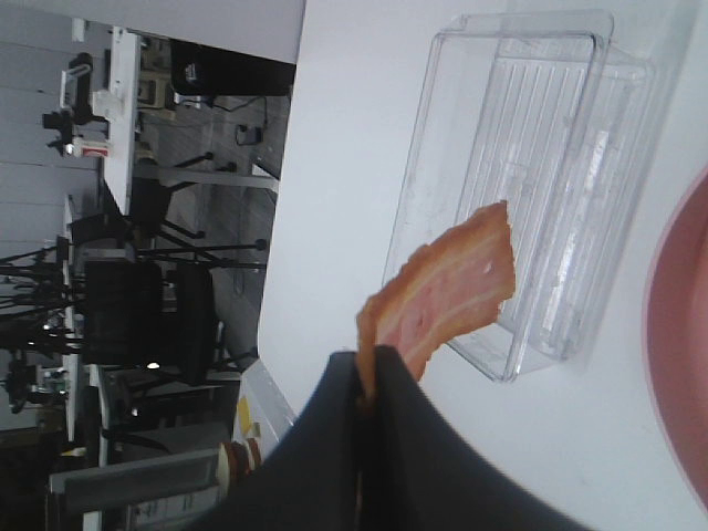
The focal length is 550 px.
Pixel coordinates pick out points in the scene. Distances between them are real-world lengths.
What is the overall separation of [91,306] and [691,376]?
279.3 cm

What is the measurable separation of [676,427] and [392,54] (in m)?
0.372

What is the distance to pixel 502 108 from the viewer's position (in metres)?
0.376

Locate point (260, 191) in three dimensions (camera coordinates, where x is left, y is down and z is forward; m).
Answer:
(0.488, -0.281, 2.890)

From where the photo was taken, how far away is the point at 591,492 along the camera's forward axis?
1.013ft

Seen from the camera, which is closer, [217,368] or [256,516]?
[256,516]

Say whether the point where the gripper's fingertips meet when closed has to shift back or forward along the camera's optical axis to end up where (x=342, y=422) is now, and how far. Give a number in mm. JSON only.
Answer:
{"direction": "back", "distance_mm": 34}

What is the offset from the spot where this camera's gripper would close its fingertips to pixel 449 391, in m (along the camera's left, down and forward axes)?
(-0.072, 0.079, 0.299)

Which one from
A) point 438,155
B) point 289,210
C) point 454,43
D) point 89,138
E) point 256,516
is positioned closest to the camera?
point 256,516

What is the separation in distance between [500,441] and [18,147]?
4.623 meters

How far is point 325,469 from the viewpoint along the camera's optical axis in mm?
74

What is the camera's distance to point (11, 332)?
2684mm

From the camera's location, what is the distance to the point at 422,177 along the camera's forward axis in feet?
1.326

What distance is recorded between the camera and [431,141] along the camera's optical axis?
1.409 feet

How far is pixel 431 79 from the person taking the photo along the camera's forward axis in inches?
14.63

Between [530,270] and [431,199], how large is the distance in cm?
11.2

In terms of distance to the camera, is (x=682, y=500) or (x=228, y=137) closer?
(x=682, y=500)

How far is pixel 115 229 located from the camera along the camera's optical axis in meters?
3.079

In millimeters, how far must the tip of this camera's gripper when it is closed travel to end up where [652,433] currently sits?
226

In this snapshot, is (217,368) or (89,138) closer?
(89,138)

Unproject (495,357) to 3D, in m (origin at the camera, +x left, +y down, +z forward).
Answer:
(-0.083, 0.066, 0.326)

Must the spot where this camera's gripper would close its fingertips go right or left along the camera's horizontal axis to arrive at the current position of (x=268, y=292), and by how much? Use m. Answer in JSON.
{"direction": "left", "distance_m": 0.120}

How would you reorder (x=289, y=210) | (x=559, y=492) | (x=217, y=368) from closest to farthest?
(x=559, y=492)
(x=289, y=210)
(x=217, y=368)

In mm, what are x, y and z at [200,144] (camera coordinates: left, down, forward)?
(1057, -699, 3829)

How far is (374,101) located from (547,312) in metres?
0.273

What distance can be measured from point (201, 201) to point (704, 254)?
150.13 inches

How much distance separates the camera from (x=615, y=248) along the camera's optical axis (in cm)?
30.0
